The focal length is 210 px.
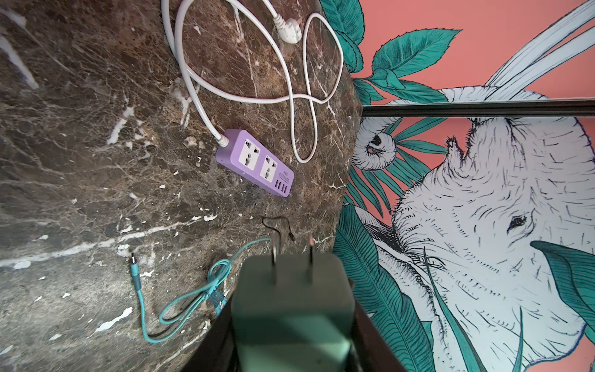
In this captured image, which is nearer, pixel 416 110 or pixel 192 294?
pixel 192 294

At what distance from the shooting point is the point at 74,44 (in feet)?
0.544

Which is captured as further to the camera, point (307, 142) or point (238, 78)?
point (307, 142)

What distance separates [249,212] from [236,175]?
0.229 ft

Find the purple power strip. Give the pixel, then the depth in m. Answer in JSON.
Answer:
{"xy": [254, 162], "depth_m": 0.311}

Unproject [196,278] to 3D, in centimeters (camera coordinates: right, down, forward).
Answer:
(-13.4, 12.8, 29.2)

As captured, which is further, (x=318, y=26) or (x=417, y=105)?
(x=417, y=105)

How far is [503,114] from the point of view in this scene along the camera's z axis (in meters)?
0.652

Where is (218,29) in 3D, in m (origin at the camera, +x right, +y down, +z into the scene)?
(-0.094, -0.181, 0.267)

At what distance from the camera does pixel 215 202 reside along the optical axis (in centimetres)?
30.0

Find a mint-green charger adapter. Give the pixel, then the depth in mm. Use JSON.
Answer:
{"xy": [290, 299], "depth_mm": 67}

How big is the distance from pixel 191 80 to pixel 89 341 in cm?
27.1

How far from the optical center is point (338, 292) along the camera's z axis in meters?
0.070

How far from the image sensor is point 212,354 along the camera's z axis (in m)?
0.064

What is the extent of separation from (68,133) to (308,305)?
0.227 meters

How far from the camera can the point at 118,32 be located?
7.35 inches

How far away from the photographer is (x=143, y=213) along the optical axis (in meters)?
0.225

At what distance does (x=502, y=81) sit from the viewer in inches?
22.99

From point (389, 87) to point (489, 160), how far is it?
37.8cm
